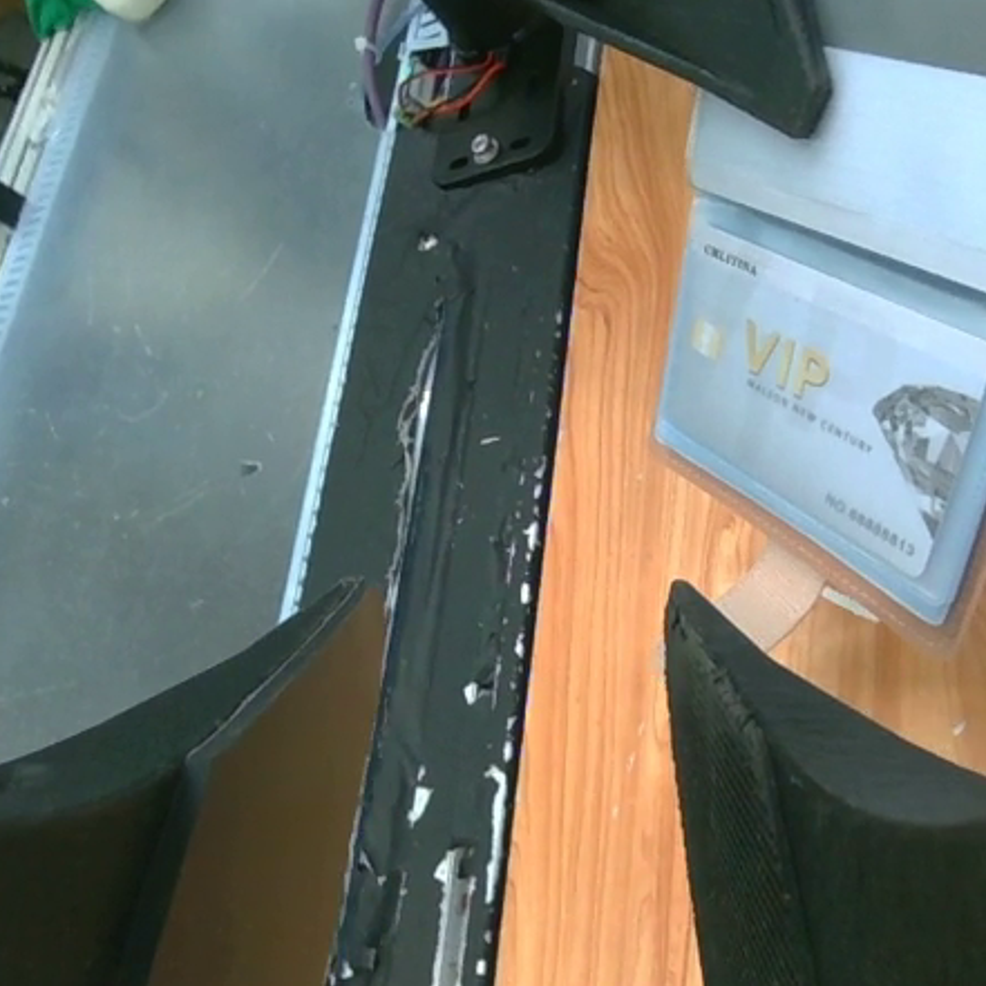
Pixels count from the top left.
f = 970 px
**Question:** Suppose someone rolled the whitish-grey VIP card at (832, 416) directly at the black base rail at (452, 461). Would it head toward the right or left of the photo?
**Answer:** Left.

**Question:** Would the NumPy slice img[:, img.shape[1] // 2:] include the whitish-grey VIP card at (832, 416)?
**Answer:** Yes.

